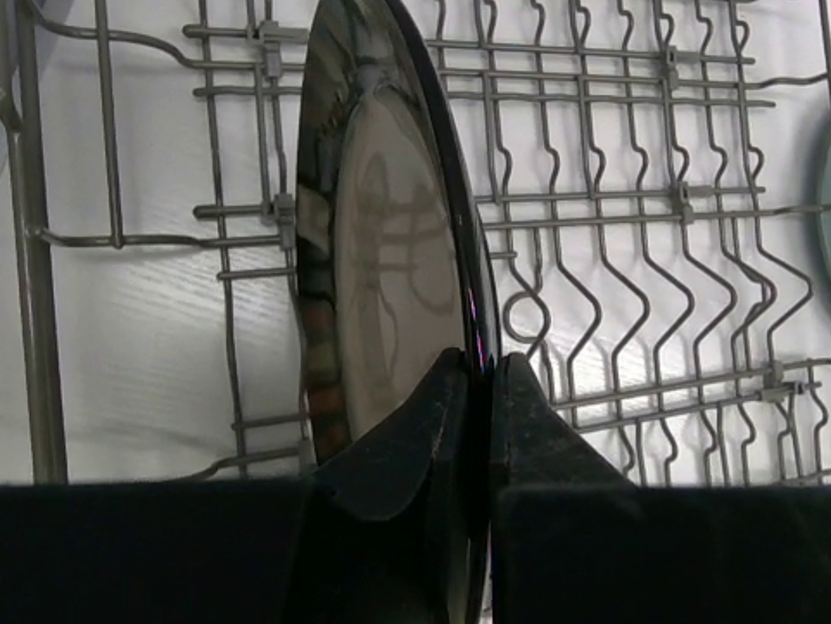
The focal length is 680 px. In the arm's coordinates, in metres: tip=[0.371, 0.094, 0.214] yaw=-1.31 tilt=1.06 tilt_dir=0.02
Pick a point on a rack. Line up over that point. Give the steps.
Rack: at (685, 120)
Where the gripper would land: (347, 365)
Gap right in the picture ≈ 0.202 m
Gap up in the picture ≈ 0.150 m
Picture right, in the arm's axes = (cos(yaw), sin(yaw)) = (cos(-1.31), sin(-1.31)) = (0.258, -0.966)
Picture up, in the arm's axes = (-sin(yaw), cos(yaw)) = (0.966, 0.258)
Move = gap right × picture right + gap up × picture up = 0.202 × (0.258, -0.966) + 0.150 × (0.966, 0.258) = (0.197, -0.156) m
New position = tip + move = (0.371, 0.094) + (0.197, -0.156) = (0.568, -0.062) m
Length of the move = √(0.197² + (-0.156)²) = 0.251 m
Lined up before moving (within 0.02 m)? 0.251 ≥ 0.02, so no
